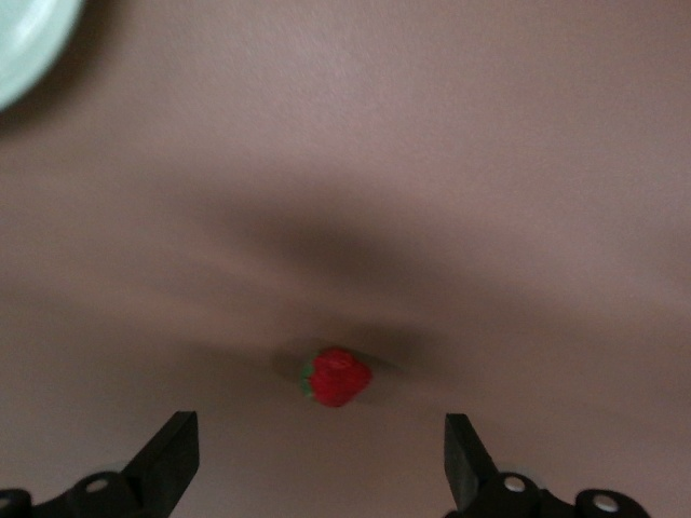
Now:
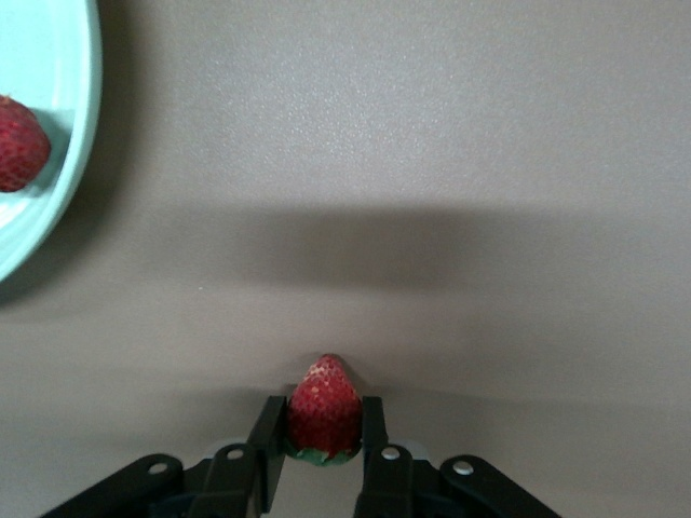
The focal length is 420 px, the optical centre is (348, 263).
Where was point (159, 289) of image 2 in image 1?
[82, 176]
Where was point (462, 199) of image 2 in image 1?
[320, 184]
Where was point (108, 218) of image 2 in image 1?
[55, 109]
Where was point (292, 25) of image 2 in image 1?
[238, 24]
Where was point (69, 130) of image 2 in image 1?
[42, 32]
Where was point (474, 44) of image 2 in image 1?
[356, 86]
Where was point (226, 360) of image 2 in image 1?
[121, 245]
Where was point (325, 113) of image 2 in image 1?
[244, 94]
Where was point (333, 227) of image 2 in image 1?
[228, 173]
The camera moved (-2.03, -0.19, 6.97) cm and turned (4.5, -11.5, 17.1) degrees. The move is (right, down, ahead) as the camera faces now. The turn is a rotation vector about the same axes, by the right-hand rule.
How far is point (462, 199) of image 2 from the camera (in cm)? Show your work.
Match in image 1: (320, 184)
Lens distortion: small
Corrected for the turn = (320, 184) rotated by (-4.5, 11.5, -17.1) degrees = (386, 216)
Disparity in x = 386 - 462 = -76 px
Pixels from centre = 386 - 348 = 38 px
Depth = (focal length × move right - pixels from centre × move ahead) / disparity = (420 × (-2.03) - 38 × 6.97) / (-76) = (-852.6 - 264.86) / (-76) = -1117.46 / (-76) = 14.7 cm
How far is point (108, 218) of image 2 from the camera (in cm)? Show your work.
Match in image 1: (55, 109)
Lens distortion: small
Corrected for the turn = (55, 109) rotated by (-4.5, 11.5, -17.1) degrees = (146, 229)
Disparity in x = 146 - 108 = 38 px
Pixels from centre = 146 - 348 = -202 px
Depth = (focal length × move right - pixels from centre × move ahead) / disparity = (420 × (-2.03) - (-202) × 6.97) / 38 = (-852.6 - (-1407.94)) / 38 = 555.34 / 38 = 14.6 cm
